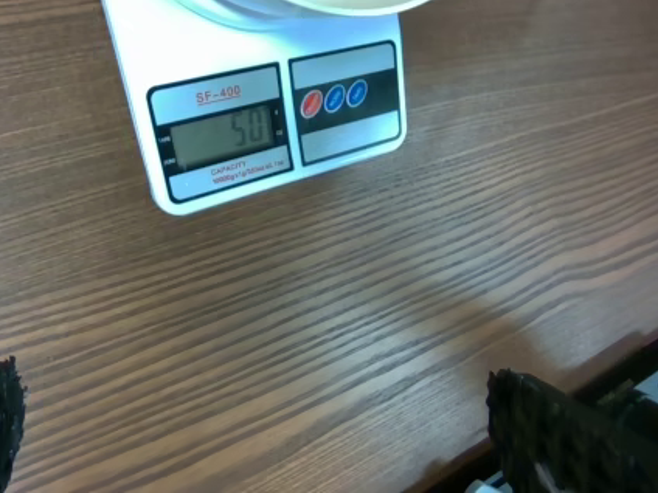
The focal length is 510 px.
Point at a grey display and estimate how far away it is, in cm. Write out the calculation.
Position in the image: (213, 138)
Opposite edges: (174, 149), (272, 125)
Size in the image = sqrt((272 - 174)^2 + (149 - 125)^2) = 101 px
Physical size: about 5.1 cm
Distance from the camera = focal length * physical size / size in the image = 510 * 5.1 / 101 = 25.8 cm
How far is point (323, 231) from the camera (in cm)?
29.6
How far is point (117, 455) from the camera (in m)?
0.26
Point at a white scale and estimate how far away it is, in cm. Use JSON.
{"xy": [264, 95], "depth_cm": 24.8}
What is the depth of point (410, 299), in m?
0.33
